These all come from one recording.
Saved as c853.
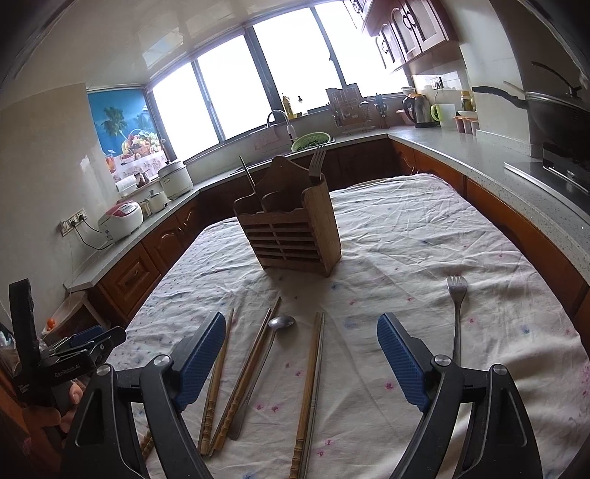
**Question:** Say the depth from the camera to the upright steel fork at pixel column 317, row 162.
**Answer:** 31.8 cm, roughly.

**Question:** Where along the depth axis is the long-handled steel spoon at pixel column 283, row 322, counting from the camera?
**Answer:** Close to 28.7 cm.

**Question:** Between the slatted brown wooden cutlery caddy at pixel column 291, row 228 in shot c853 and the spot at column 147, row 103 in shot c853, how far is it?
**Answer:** Somewhere around 281.5 cm.

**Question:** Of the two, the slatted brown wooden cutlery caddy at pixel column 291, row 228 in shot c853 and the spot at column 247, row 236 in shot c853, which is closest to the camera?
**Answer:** It looks like the slatted brown wooden cutlery caddy at pixel column 291, row 228 in shot c853 is nearer.

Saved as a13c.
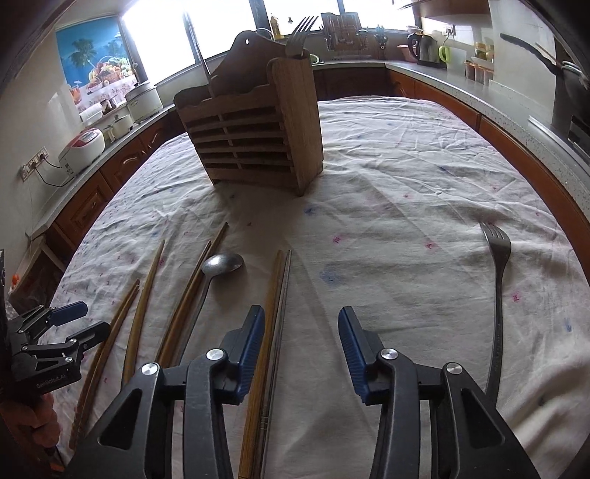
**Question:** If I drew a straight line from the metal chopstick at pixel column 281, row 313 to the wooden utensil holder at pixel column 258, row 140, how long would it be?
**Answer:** 15.9 cm

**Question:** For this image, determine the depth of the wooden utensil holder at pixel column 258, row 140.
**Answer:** Close to 19.8 cm.

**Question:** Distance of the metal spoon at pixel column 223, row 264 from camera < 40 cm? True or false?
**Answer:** true

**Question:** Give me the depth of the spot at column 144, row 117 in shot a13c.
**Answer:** Roughly 117.7 cm from the viewpoint.

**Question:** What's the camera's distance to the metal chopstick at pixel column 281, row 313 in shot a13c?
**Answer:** Approximately 14.9 cm.

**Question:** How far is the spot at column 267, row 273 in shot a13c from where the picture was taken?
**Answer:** Depth: 17.3 cm.

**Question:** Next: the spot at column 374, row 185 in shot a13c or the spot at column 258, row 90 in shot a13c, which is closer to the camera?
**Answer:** The spot at column 258, row 90 in shot a13c is closer.

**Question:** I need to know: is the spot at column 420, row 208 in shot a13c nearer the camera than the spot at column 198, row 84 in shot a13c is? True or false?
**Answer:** true

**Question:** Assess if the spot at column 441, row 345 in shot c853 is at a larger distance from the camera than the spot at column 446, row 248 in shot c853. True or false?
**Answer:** false

